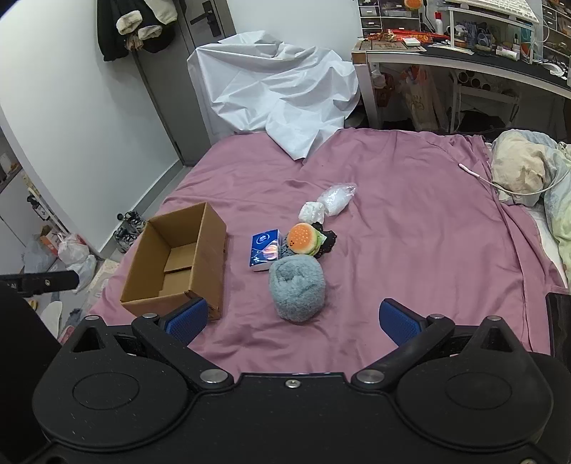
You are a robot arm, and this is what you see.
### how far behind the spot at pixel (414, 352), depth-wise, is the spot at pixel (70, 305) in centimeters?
The additional distance from the camera to the spot at pixel (70, 305), beyond the spot at pixel (414, 352), is 108.6 cm.

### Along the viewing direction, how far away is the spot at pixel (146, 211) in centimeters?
The spot at pixel (146, 211) is at a depth of 160.4 cm.

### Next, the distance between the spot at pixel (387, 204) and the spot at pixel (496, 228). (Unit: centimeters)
A straight line from the spot at pixel (387, 204) to the spot at pixel (496, 228) would be 22.8 cm long.

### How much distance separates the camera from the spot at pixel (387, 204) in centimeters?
The camera is separated from the spot at pixel (387, 204) by 50.2 cm.

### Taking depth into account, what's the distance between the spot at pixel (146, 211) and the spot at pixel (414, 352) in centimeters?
The spot at pixel (146, 211) and the spot at pixel (414, 352) sit about 185.6 cm from each other.

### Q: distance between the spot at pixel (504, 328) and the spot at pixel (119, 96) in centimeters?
The distance from the spot at pixel (504, 328) to the spot at pixel (119, 96) is 189.9 cm.

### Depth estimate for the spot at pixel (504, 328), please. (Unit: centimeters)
The estimated depth of the spot at pixel (504, 328) from the camera is 6.6 cm.

